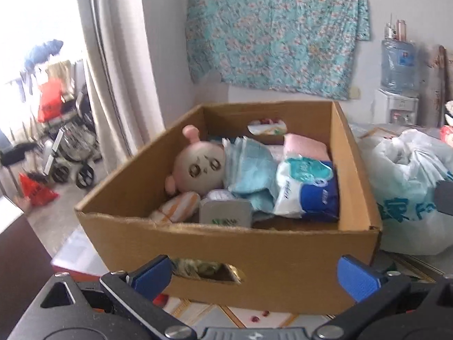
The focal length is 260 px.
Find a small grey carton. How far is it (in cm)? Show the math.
Position in the image: (225, 212)
Endpoints: (198, 209), (252, 214)
Span in pixels = sqrt((252 - 198)^2 + (214 - 209)^2) = 54 px
Physical span: about 5.6 cm
Distance from the camera = focal length * physical span / span in pixels = 260 * 5.6 / 54 = 27.0 cm
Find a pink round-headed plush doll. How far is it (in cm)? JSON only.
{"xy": [199, 169], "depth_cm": 34.0}
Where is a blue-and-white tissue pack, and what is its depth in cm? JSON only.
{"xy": [308, 186], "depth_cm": 32.2}
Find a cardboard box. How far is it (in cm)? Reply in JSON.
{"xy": [270, 262], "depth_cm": 18.0}
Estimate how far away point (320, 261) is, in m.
0.169
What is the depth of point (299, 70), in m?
1.710
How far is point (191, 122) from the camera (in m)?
0.413
